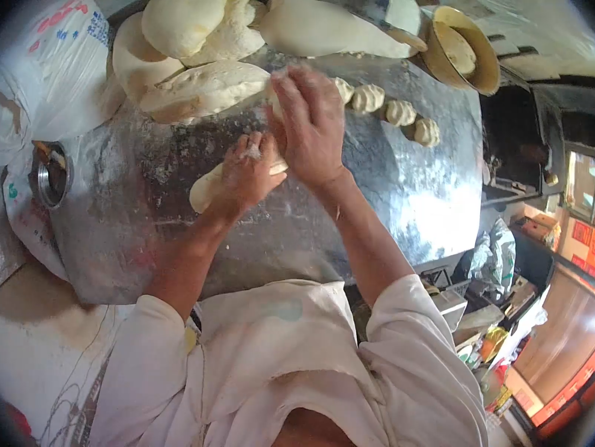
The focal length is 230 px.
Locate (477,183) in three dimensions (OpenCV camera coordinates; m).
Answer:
(0.567, -0.131, 0.551)

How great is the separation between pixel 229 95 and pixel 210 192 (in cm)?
18.3

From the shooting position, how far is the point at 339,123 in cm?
25.4

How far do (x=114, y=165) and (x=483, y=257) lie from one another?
91.23 inches

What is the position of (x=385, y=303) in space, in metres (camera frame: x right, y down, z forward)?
(0.118, 0.108, 0.279)

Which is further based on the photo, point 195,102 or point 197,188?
point 197,188

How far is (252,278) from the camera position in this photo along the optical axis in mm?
525

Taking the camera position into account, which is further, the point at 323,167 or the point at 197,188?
the point at 197,188

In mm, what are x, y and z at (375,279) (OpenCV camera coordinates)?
(113, 80, 309)

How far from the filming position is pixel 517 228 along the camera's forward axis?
4.676 ft

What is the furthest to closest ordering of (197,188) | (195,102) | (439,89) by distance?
1. (439,89)
2. (197,188)
3. (195,102)

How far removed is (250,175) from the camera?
37.2cm

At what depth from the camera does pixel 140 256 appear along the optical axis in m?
0.469

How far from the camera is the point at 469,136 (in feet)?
1.654

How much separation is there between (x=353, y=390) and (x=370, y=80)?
566 millimetres

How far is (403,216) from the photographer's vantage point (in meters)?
0.539

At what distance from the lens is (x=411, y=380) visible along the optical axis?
0.180 meters

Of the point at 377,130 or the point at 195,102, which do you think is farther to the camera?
the point at 377,130

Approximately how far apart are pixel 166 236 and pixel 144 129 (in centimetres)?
25.1

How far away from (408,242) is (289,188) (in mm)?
349

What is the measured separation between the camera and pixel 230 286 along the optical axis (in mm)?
527

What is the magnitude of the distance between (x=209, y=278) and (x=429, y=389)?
1.613 ft

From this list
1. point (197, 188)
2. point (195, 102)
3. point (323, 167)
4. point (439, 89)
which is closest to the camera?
point (323, 167)
